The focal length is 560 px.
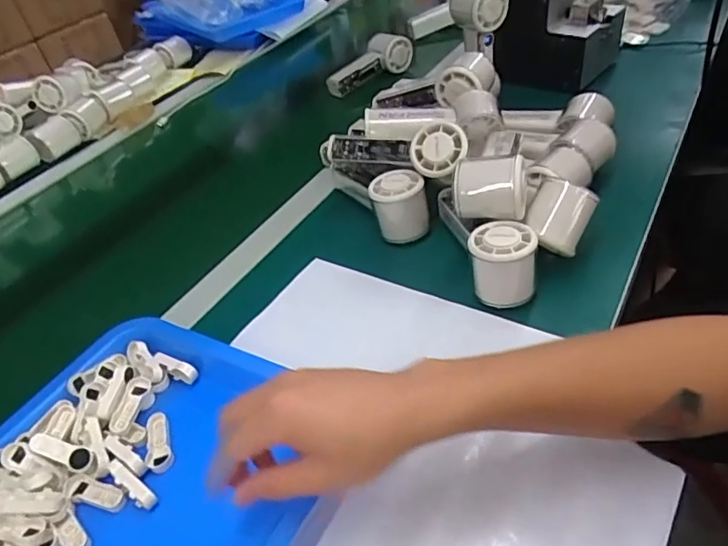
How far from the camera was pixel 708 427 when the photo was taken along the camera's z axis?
33.1 centimetres

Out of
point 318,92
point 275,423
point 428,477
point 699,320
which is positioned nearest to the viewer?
point 275,423

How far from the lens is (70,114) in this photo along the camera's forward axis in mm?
890

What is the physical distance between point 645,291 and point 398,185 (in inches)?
30.87

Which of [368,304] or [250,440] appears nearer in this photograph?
[250,440]

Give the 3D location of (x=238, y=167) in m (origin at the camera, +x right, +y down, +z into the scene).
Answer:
(-0.315, -0.264, 1.392)

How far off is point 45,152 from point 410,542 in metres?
0.818

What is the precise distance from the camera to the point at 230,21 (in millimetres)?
1166

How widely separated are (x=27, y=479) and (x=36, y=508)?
23mm

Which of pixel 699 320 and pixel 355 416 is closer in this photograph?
pixel 355 416

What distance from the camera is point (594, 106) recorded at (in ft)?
2.075

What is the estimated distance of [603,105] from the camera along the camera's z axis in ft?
2.104

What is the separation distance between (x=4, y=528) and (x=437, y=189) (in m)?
0.458

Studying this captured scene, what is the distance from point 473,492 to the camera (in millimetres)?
376

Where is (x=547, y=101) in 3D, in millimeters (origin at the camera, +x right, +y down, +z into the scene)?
(275, -256, 833)

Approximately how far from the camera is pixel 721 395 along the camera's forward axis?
313 mm

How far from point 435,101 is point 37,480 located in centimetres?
55.6

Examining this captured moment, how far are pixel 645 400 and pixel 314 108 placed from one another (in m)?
1.246

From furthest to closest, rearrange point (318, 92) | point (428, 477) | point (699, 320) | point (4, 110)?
point (318, 92), point (4, 110), point (428, 477), point (699, 320)

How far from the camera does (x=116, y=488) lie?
1.329 ft

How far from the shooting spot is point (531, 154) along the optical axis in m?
0.622

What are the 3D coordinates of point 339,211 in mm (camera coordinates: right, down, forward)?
(-29, -71, 643)
